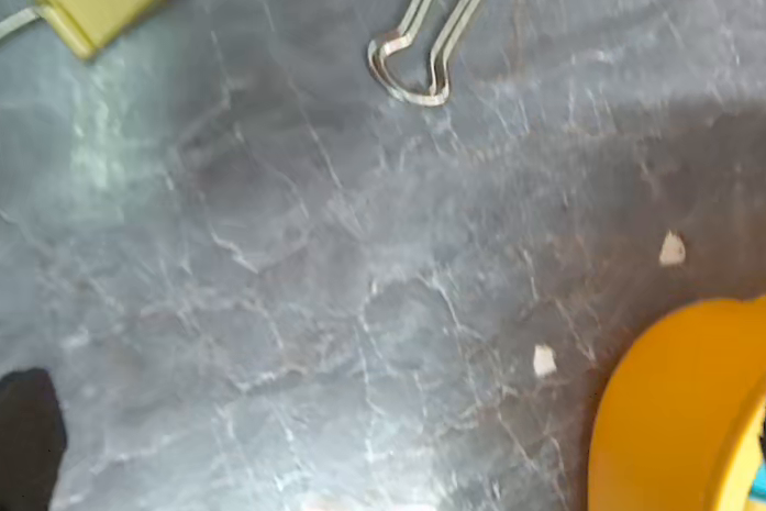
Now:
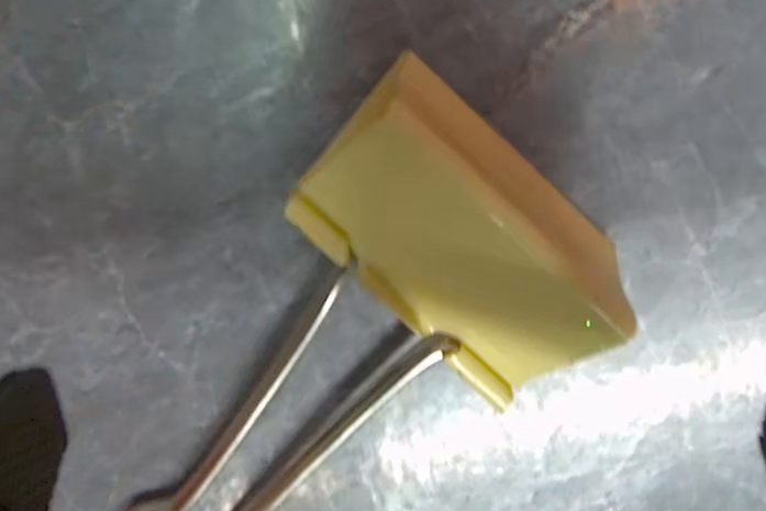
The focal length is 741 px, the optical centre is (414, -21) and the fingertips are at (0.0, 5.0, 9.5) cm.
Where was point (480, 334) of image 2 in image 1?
out of view
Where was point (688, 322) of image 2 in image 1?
[251, 43]
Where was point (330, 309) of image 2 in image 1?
out of view
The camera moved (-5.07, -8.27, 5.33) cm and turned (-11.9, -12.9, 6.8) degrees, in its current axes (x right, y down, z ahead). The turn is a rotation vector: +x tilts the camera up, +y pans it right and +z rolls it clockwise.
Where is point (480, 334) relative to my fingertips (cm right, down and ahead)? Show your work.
Match in image 1: out of view, so can't triangulate
Depth ≈ 12.4 cm
Right of the camera ≈ 1.1 cm
Down from the camera ≈ 5.6 cm
Offset = (right, down, depth) - fingertips = (1.1, 5.6, 12.4) - (0.0, 5.0, 9.5) = (1.1, 0.6, 2.9) cm
Between the fingers? no
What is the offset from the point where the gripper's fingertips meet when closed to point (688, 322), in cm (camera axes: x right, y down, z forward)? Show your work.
Match in image 1: (251, 43)
Lens distortion: small
Corrected for the turn = (251, 43) rotated by (11.9, 12.9, -6.8) degrees = (420, -103)
Parallax in y = -103 - 322 = -425 px
Pixels from centre = -103 - (-21) = -82 px
Depth = (focal length × move down - pixels from centre × move ahead) / parallax = (741 × (-8.27) - (-82) × 5.33) / (-425) = (-6128.07 - (-437.06)) / (-425) = -5691.01 / (-425) = 13.4 cm
Right of the camera ≈ 5.0 cm
Down from the camera ≈ 5.8 cm
Offset = (right, down, depth) - fingertips = (5.0, 5.8, 13.4) - (0.0, 5.0, 9.5) = (5.0, 0.8, 3.9) cm
Between the fingers? no
